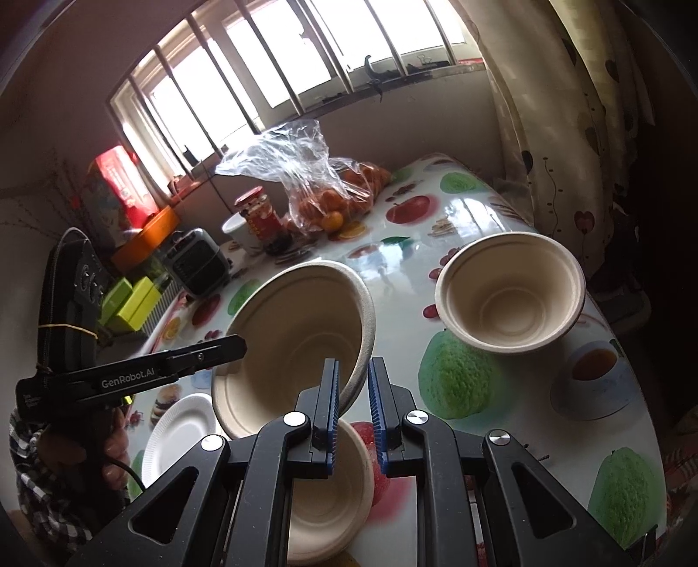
Q1. What distance separates point (183, 275) from the camera (cm)? Round it. Just the number.
A1. 49

Q2. i need the depth for point (438, 163)
In cm, please. Round it. Just the number.
A2. 50

Q3. Which is nearest the camera out of point (540, 386) and point (403, 342)?
A3. point (540, 386)

